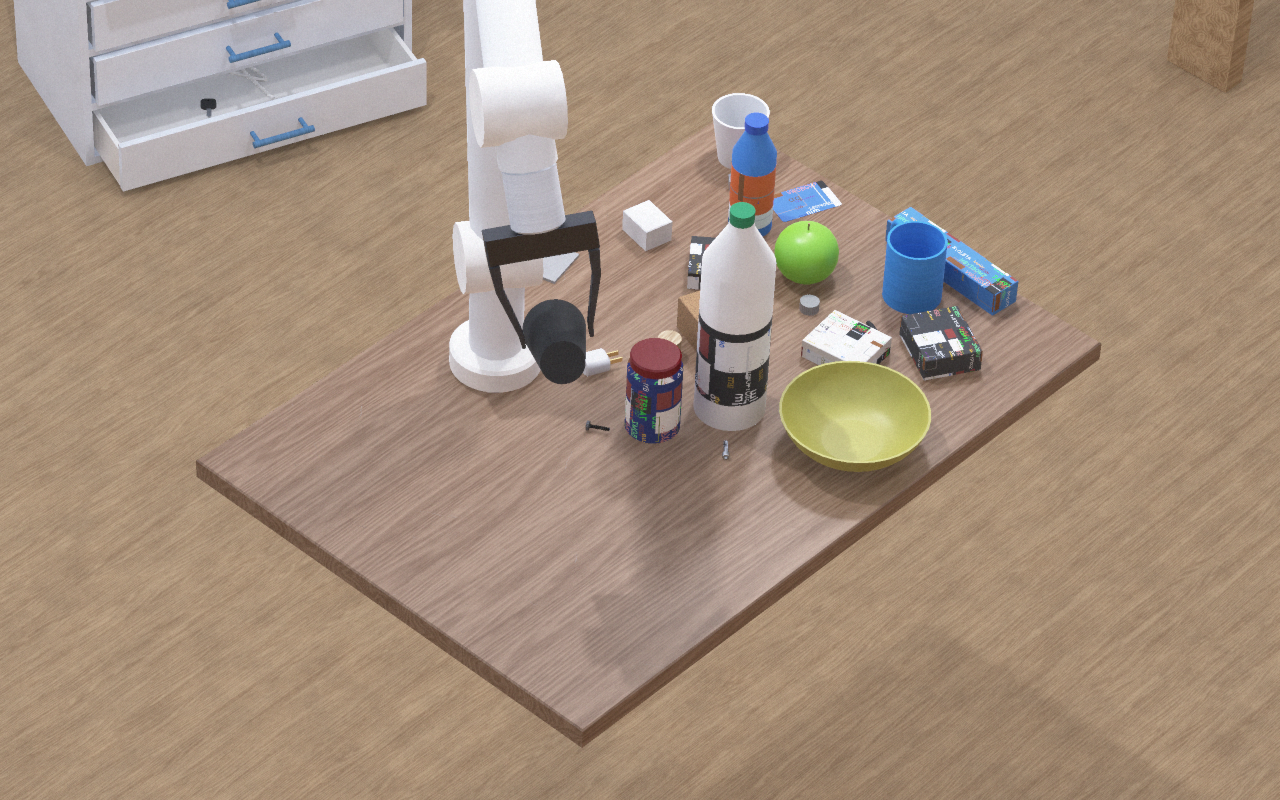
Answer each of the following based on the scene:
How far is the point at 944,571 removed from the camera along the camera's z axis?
675.9 centimetres

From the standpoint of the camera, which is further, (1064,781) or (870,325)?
(1064,781)

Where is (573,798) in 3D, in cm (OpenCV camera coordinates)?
(-9.2, 55.4, 639.5)

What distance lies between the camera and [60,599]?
21.814 feet

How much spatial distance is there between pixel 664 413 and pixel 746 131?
1.436ft

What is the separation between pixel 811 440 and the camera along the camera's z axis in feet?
18.25

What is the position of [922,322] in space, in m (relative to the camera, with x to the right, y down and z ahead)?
(0.349, -0.096, 5.690)

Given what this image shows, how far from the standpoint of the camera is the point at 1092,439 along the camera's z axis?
22.914 feet

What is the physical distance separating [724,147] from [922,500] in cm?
110.2

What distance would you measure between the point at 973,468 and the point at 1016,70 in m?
0.98

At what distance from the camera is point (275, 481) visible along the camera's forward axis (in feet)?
17.99

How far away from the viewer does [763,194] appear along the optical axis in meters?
5.80

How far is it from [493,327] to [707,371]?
0.875ft

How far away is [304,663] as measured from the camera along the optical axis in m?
6.57

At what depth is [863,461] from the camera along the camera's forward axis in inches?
215.30

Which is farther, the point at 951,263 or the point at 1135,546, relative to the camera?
the point at 1135,546

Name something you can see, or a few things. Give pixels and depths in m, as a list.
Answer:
- jar [654, 391]: 5.491 m
- box [940, 343]: 5.662 m

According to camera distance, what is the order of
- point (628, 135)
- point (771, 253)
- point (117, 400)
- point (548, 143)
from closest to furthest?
point (548, 143) → point (771, 253) → point (117, 400) → point (628, 135)
